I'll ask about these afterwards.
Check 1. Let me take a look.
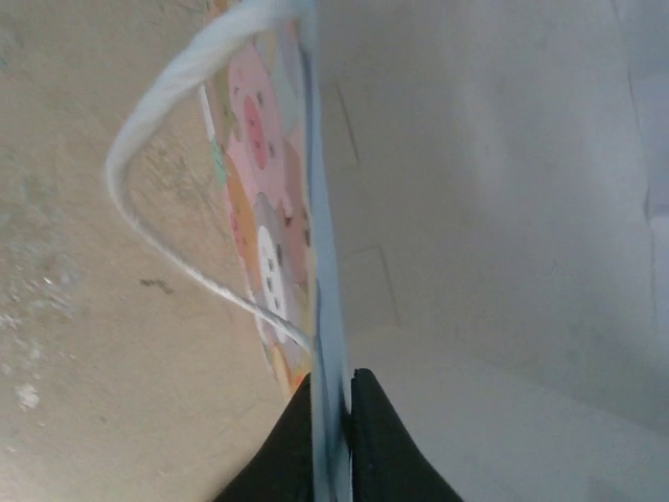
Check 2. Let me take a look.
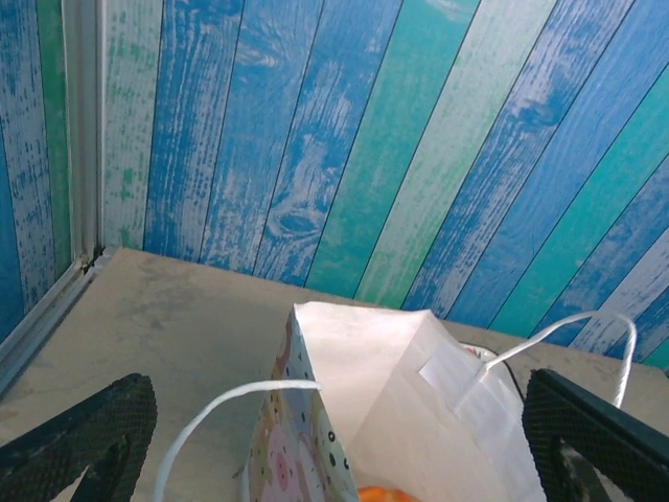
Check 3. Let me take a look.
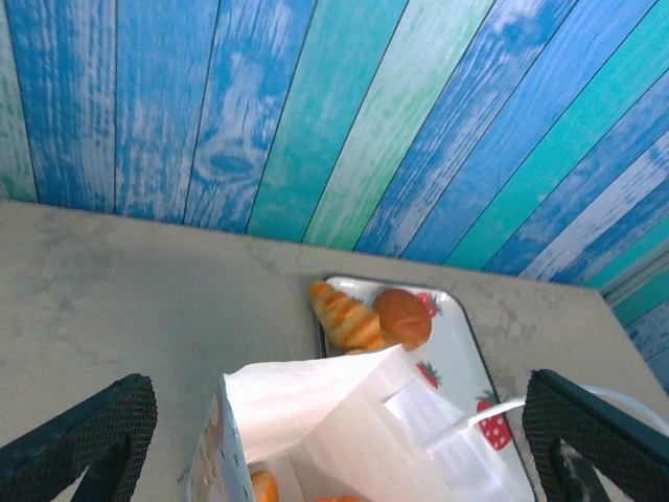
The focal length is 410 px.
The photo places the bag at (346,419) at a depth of 33.1 cm.
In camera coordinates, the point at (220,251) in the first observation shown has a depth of 29.9 cm.
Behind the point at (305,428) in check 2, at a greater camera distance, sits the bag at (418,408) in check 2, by 9.1 cm.
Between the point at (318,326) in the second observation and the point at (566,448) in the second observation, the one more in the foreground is the point at (566,448) in the second observation.
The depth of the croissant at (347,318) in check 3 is 53.3 cm.
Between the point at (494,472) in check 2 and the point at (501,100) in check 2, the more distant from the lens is the point at (501,100) in check 2.
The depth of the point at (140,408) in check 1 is 28.0 cm.
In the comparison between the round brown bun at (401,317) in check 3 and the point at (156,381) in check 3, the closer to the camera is the point at (156,381) in check 3.
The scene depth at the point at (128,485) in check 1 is 27.8 cm.
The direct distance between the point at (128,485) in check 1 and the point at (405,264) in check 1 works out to 26.2 cm.
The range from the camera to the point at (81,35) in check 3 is 41.6 cm.
